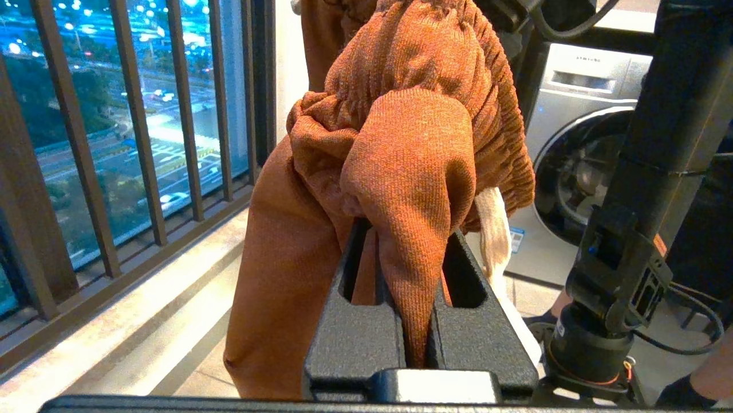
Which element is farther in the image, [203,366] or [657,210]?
[203,366]

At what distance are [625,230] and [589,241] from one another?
52mm

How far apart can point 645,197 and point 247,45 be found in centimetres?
107.8

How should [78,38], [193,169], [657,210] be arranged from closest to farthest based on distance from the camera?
[657,210] < [78,38] < [193,169]

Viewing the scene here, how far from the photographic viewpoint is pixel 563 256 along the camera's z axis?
4.703 ft

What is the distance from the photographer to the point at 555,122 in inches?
48.27

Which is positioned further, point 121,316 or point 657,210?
point 121,316

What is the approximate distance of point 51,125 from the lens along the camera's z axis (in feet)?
2.216

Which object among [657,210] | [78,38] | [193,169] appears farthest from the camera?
[193,169]

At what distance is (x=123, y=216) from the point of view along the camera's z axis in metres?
0.887

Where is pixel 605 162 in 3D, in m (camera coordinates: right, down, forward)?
(0.810, -0.175, 1.256)

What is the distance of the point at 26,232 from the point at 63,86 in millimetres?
244

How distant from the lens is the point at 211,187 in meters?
1.146

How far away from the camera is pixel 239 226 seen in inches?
46.54

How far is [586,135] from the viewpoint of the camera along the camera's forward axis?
1.225m

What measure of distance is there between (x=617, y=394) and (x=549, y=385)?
0.077 m

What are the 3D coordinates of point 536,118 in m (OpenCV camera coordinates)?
(0.567, -0.317, 1.239)

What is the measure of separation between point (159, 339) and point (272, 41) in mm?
885

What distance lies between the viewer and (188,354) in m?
0.970

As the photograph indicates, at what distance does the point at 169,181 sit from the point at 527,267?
1.315m

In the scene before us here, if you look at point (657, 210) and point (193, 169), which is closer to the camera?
point (657, 210)

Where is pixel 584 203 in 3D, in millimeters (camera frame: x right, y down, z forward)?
(786, -35, 1332)

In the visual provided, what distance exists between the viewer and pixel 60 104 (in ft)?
2.059
